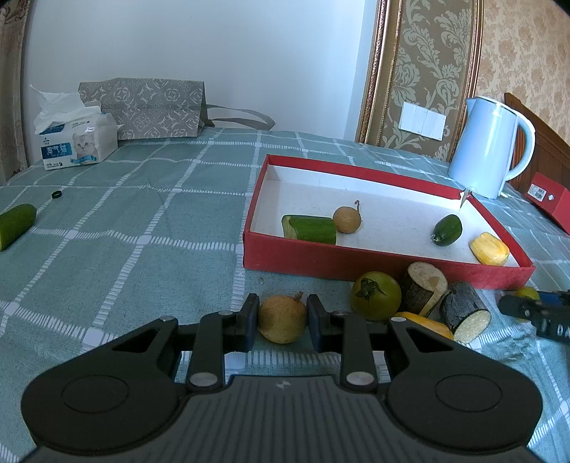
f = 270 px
I want to know how far the yellow chunk at (x=489, y=248) is from the camera. In cm, please. -> I'd estimate 23.8 cm.
Can you measure the grey patterned bag at (x=146, y=108) to the tissue pack at (x=77, y=142) in cm? -> Estimated: 16.8 cm.
What's the as-the-crow-flies distance from the red tray at (x=356, y=261) to the green checked tablecloth at (x=125, y=228) in cm? -> approx 21.0 cm
I'd like the distance from the camera to the grey patterned bag at (x=146, y=108). In cm, please. -> Maybe 43.7 cm.
What distance separates the yellow chunk at (x=489, y=248) from the spot at pixel (x=270, y=288) in cm? -> The distance is about 25.1 cm.
Which one is more distant from the lens: the round tan fruit at (x=282, y=322) or the green checked tablecloth at (x=125, y=228)? -> The green checked tablecloth, I'd say.
Tell me the distance from the viewpoint to the pale blue kettle at (x=488, y=147). In cm, please. -> Roughly 45.5 cm.
What is the distance between the round tan fruit at (x=282, y=322) and the spot at pixel (x=440, y=40), measured point to point in cm? -> Roughly 92.5 cm in a straight line.
